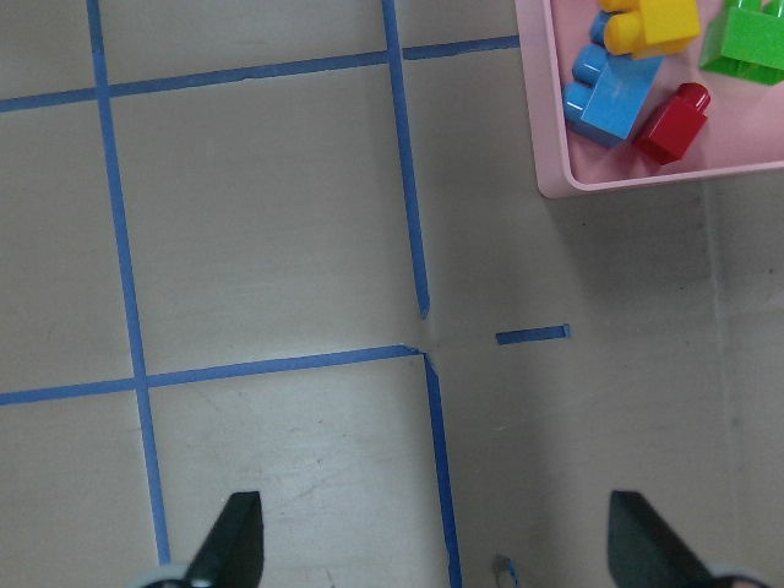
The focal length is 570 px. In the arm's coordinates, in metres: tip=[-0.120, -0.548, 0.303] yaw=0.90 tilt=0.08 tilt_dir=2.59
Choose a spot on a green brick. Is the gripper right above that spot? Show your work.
Green brick: pixel (744, 37)
Where the gripper would land: (414, 355)
Gap right in the picture: about 0.252 m
Gap up in the picture: about 0.244 m
Picture right, in the arm's axes = (cos(yaw), sin(yaw)) = (cos(0.90), sin(0.90)) = (0.622, 0.783)
Picture up, in the arm's axes = (-sin(yaw), cos(yaw)) = (-0.783, 0.622)
Move = gap right * picture right + gap up * picture up = 0.252 * (0.622, 0.783) + 0.244 * (-0.783, 0.622) = (-0.034, 0.349) m
New position = tip + move = (-0.120, -0.548) + (-0.034, 0.349) = (-0.154, -0.199) m
Distance to move = sqrt((-0.034)^2 + 0.349^2) = 0.351 m
Lined up (within 0.02 m)? 0.351 >= 0.02, so no
